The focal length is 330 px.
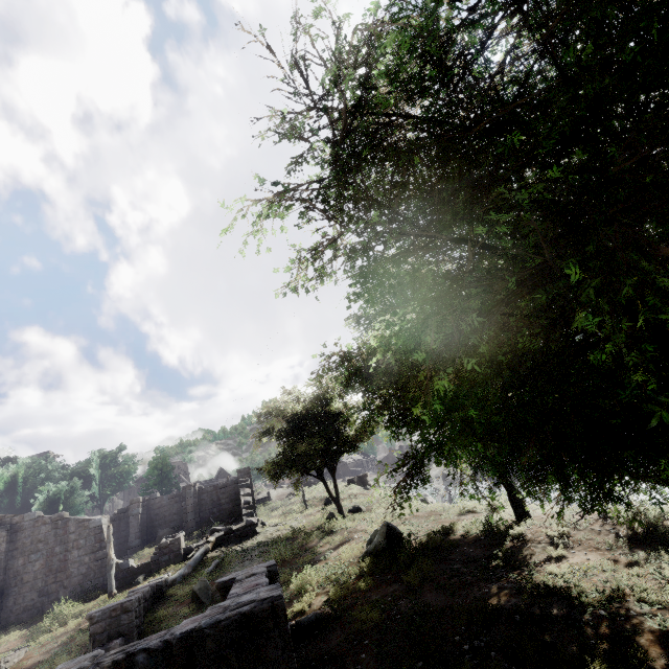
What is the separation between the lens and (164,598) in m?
15.8

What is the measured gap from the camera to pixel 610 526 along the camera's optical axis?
1064cm

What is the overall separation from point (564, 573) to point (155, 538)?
30.4 meters

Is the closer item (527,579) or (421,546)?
(527,579)

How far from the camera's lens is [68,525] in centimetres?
2095

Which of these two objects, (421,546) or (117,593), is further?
(117,593)

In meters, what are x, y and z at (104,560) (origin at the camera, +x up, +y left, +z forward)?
(-13.86, 14.12, 20.48)

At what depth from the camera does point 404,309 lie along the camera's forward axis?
4.00 meters

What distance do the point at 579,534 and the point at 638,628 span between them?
16.9 feet

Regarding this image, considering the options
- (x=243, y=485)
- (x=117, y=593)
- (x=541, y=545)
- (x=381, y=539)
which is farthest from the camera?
(x=243, y=485)

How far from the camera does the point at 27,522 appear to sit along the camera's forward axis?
20625mm

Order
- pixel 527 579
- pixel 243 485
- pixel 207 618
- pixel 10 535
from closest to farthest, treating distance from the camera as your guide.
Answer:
1. pixel 207 618
2. pixel 527 579
3. pixel 10 535
4. pixel 243 485

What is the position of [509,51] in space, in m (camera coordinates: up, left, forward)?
(1.84, -1.14, 2.18)

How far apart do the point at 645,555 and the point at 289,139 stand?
12.5 m

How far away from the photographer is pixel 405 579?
33.2 feet

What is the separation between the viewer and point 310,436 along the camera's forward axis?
70.3 feet

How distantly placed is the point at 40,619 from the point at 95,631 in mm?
11394

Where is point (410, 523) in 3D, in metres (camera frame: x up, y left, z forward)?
(-9.30, -3.73, 16.48)

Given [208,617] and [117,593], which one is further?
[117,593]

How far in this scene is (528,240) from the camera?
100 inches

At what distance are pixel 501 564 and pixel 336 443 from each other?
1524 cm

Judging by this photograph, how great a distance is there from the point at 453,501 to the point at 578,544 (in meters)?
44.0

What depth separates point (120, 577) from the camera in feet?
66.4
